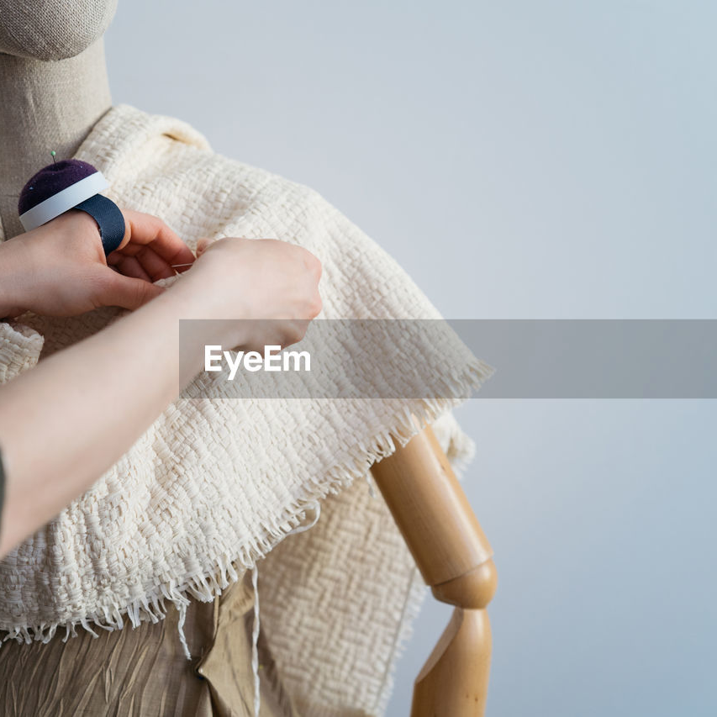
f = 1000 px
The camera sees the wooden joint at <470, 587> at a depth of 35 inches.
